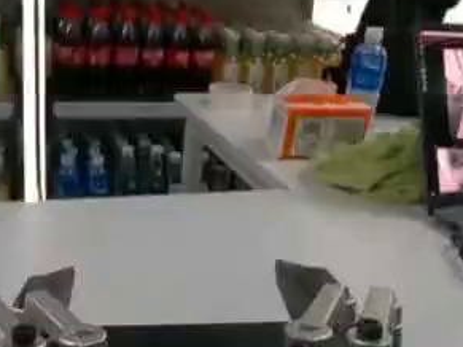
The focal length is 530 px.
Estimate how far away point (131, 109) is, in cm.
135.6
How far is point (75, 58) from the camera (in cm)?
131.1
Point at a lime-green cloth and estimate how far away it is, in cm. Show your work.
Location: (374, 169)
Endpoints: (366, 139), (371, 198)
Size in pixels = sqrt((371 - 366)**2 + (198 - 139)**2) = 59 px
Physical size ~ 8.2 cm
Depth = focal length * physical size / size in pixels = 530 * 8.2 / 59 = 73.7 cm
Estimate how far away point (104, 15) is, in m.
1.33
